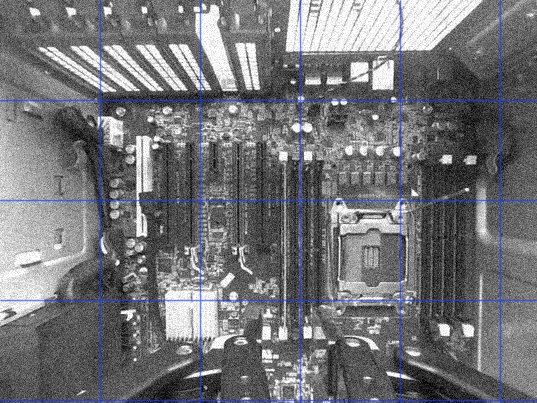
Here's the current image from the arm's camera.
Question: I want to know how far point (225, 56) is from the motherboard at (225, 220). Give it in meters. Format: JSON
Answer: {"result_m": 0.136}

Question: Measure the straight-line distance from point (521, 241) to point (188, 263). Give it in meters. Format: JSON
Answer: {"result_m": 0.264}

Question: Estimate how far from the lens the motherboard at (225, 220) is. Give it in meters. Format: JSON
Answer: {"result_m": 0.293}

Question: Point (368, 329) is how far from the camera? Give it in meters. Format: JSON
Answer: {"result_m": 0.292}

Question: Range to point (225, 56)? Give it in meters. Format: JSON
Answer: {"result_m": 0.215}

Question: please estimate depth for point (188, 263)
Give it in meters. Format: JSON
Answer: {"result_m": 0.294}

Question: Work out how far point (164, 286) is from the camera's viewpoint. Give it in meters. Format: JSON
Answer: {"result_m": 0.294}

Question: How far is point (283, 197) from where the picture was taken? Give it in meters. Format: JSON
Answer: {"result_m": 0.289}

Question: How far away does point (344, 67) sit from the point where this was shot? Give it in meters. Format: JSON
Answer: {"result_m": 0.271}

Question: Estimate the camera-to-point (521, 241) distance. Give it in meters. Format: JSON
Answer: {"result_m": 0.240}

